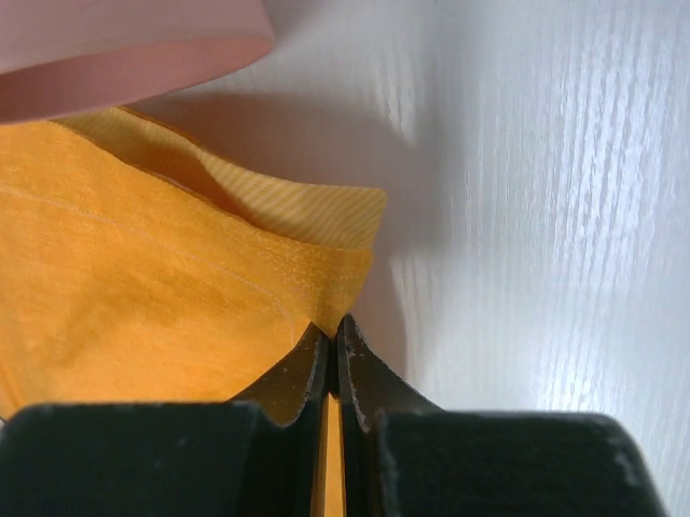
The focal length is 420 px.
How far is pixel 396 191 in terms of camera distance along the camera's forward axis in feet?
0.479

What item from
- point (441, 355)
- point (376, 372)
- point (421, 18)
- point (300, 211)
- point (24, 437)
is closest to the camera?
point (24, 437)

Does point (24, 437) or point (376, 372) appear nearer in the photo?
point (24, 437)

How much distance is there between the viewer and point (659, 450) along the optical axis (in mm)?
170

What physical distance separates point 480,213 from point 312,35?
0.078m

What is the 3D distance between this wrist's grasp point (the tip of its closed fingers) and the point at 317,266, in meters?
0.021

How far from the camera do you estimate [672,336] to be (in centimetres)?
14.4

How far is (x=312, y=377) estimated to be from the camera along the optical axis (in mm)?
90

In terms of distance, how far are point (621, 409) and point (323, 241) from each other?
0.445 feet

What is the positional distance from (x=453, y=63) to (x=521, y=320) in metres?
0.094

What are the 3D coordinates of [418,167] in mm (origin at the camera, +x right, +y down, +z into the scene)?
(24, -31, 139)

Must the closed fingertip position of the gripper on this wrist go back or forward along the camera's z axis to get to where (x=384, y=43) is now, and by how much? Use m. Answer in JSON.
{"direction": "back", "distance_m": 0.025}

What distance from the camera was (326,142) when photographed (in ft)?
0.474

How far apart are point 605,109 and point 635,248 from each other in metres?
0.046

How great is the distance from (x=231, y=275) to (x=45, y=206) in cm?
9.1

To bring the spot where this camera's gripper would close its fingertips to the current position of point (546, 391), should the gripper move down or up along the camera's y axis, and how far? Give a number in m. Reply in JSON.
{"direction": "down", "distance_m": 0.033}

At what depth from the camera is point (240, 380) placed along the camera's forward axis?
0.654 feet

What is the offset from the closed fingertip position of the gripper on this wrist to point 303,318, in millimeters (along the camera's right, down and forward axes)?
(-12, 1, 8)

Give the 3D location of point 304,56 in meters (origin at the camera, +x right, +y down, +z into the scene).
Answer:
(-0.013, -0.065, 0.132)

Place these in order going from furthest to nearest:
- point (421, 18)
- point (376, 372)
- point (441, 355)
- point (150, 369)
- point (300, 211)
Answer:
point (150, 369) > point (441, 355) > point (300, 211) > point (421, 18) > point (376, 372)

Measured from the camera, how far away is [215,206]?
14.9 cm

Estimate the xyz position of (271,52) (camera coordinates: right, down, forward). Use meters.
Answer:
(-0.024, -0.067, 0.135)

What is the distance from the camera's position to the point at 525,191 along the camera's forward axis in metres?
0.134

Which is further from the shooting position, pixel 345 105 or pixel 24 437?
pixel 345 105

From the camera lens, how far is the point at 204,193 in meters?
0.150

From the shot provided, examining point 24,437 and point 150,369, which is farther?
point 150,369

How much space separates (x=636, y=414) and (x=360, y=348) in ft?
0.425
